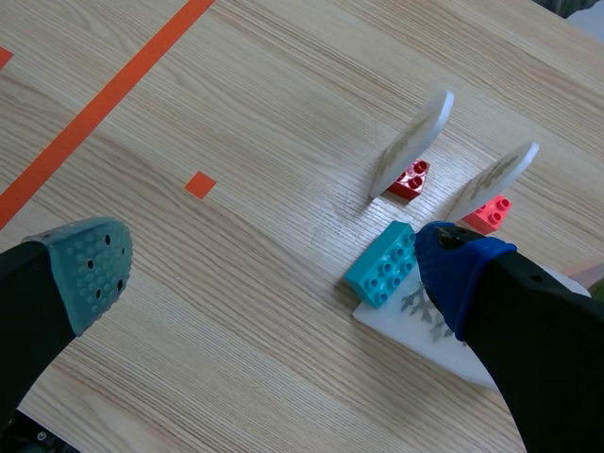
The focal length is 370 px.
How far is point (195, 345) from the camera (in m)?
0.28
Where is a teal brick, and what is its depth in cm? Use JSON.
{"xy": [381, 267], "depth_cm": 28.4}
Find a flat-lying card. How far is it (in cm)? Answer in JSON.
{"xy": [406, 327], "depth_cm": 26.3}
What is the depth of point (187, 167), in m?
0.32
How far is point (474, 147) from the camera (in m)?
0.36
